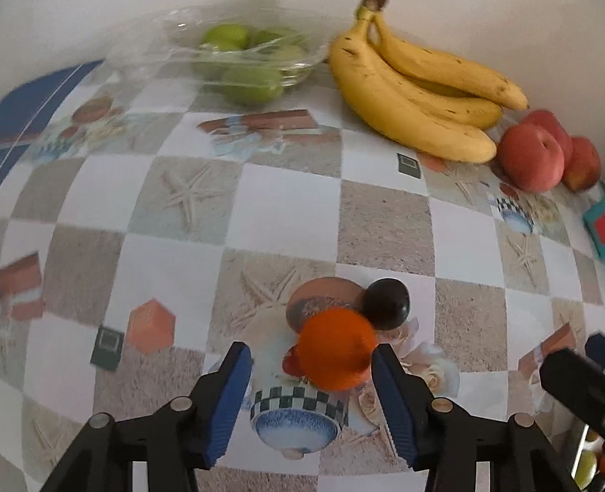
Range to the dark plum seen at (385, 303)? (in mm) -> 143 mm
How much distance separates the camera from the orange mandarin seen at (335, 347)? (in mm) -> 121 mm
Let me know the depth of point (300, 63). (in mm) -> 179 mm
Camera distance of point (264, 343)? (in mm) -> 148 mm
Which is the far one, point (519, 179) or point (441, 417)? -> Point (519, 179)
